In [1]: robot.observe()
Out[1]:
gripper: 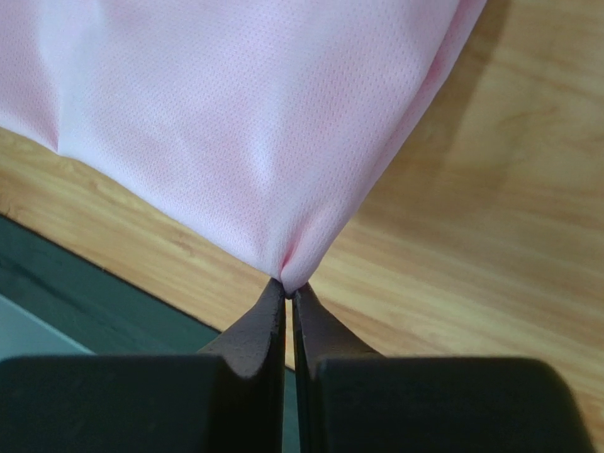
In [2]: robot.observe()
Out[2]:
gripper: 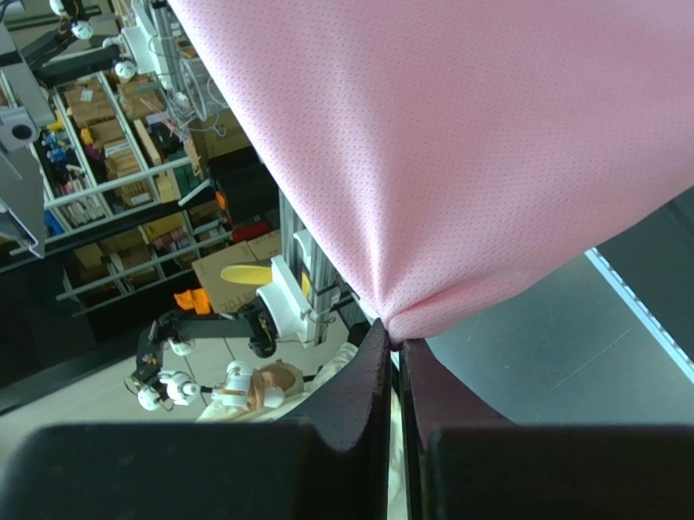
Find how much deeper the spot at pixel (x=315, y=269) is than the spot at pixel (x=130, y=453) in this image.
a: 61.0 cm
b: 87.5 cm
b

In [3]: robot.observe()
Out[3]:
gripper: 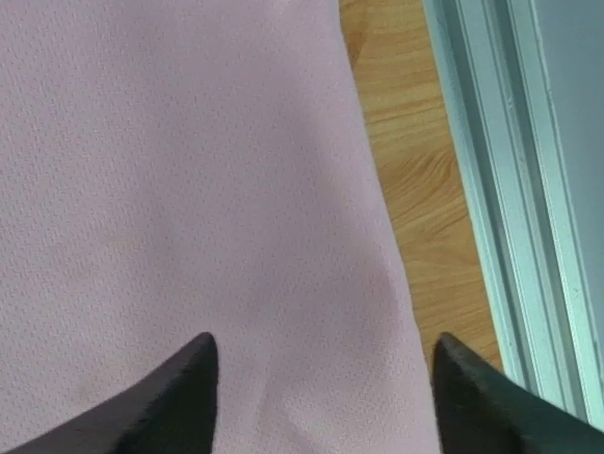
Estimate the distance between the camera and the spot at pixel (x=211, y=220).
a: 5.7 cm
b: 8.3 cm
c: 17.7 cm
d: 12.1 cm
c

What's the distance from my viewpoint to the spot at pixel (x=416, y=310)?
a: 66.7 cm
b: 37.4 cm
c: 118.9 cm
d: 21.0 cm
d

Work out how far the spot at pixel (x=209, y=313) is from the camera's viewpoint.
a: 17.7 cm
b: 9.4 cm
a

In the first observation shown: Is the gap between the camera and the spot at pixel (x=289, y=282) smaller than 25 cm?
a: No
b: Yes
b

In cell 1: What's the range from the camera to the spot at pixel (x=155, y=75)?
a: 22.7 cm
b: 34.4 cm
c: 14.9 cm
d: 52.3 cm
c

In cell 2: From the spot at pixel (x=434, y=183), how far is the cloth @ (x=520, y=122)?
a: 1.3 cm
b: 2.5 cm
b

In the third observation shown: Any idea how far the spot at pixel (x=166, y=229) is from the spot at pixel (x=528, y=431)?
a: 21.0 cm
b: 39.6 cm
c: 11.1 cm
c

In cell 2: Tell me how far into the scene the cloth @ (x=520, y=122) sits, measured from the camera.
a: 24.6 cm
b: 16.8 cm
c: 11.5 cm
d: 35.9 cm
c

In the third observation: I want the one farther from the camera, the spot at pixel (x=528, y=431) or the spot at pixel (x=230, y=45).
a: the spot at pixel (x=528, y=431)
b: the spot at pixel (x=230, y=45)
b

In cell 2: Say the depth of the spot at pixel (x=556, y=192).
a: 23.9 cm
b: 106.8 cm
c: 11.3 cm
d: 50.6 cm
c

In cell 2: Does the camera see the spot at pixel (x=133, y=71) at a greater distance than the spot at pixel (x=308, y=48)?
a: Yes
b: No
a

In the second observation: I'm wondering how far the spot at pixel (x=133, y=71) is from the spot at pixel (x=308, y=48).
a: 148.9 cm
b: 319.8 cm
a

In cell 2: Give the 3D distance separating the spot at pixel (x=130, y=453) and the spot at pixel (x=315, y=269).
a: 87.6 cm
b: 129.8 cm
a

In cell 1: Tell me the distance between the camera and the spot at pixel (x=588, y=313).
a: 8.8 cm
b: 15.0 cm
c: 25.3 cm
b

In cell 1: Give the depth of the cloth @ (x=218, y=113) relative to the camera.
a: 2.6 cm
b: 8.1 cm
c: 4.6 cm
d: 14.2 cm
d

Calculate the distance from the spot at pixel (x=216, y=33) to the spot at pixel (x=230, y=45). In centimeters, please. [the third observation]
0.4 cm

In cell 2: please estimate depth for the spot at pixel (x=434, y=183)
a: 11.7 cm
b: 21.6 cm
a

